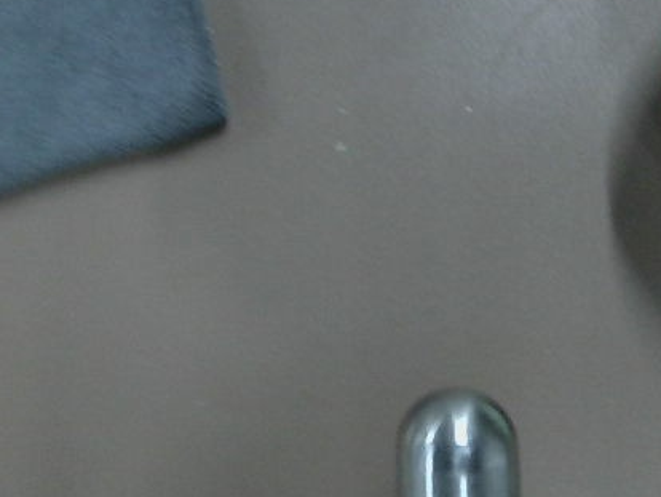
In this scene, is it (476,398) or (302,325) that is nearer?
(476,398)

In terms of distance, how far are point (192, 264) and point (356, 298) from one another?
59 mm

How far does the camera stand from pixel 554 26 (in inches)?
9.78

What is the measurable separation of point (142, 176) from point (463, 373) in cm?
13.2

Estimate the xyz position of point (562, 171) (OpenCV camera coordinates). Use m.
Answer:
(0.079, -0.026, 0.246)

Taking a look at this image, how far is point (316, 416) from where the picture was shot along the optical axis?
256 millimetres

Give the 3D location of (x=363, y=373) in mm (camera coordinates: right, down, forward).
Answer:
(11, 42, 254)

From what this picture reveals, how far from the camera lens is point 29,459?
27.1cm

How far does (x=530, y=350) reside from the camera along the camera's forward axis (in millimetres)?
245

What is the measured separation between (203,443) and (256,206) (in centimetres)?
8.3

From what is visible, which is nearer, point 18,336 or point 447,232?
point 447,232

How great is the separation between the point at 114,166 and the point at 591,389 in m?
0.183

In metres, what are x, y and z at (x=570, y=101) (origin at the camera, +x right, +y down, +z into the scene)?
(0.083, -0.051, 0.247)

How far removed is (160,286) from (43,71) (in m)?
0.086

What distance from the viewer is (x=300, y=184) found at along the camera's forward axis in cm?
26.0

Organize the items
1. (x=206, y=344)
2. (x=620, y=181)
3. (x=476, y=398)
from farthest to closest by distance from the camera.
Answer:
(x=206, y=344), (x=620, y=181), (x=476, y=398)

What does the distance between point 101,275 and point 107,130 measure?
2.02 inches

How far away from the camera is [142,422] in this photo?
0.265 meters

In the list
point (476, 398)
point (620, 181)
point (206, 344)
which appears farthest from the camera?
point (206, 344)

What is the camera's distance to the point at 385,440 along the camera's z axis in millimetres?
252

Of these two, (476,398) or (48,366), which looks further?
(48,366)

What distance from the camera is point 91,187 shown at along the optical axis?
0.272 m

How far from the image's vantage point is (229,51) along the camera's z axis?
266 mm
